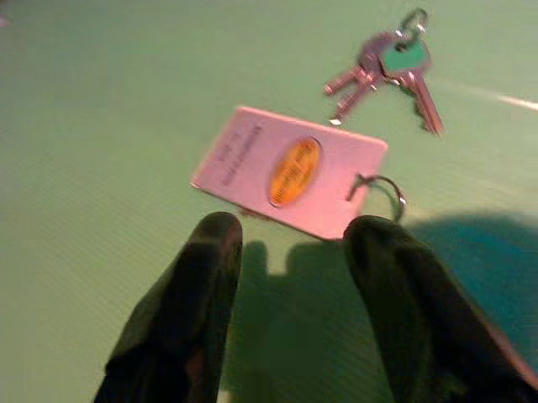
[request] Can you tell whether the white tag card near <290, 168> is broader than 2.9 cm?
[reply] yes
[request] How far into the scene is the white tag card near <290, 168>, counting from the camera?
[reply] around 14.9 cm
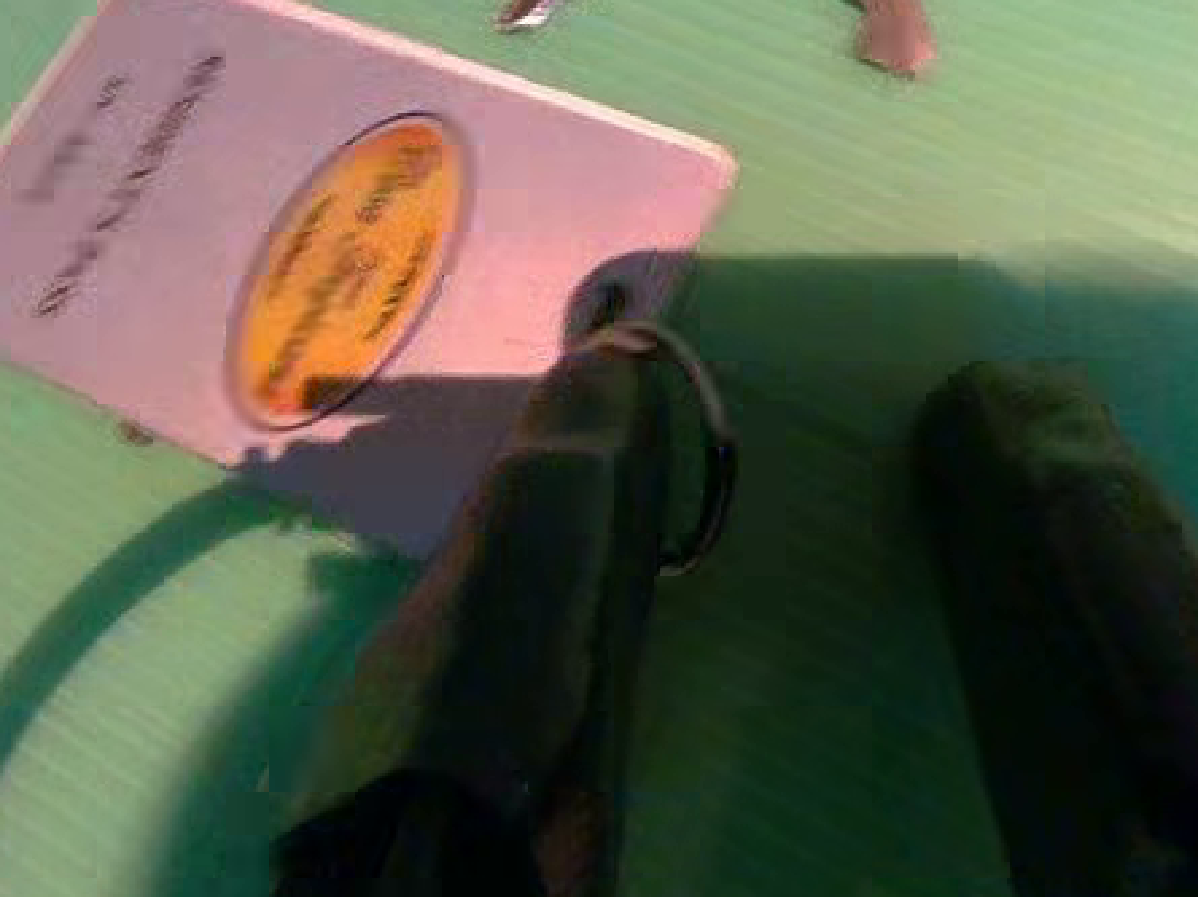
[request] Can you tell whether the white card near <300, 254> is broader than 9 cm?
[reply] no
[request] How far into the scene is the white card near <300, 254>, counting from the camera?
[reply] around 11.8 cm
